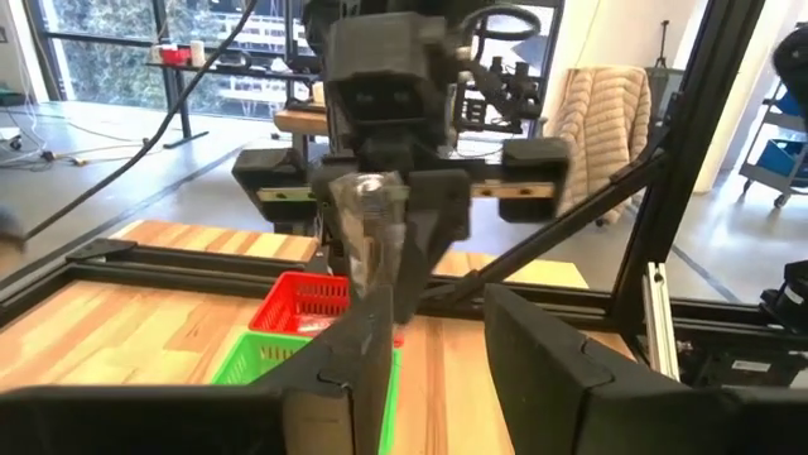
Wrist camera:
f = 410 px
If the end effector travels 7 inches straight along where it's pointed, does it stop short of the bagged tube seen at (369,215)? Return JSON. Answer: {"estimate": false}
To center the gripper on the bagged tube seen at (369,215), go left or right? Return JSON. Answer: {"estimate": "left"}
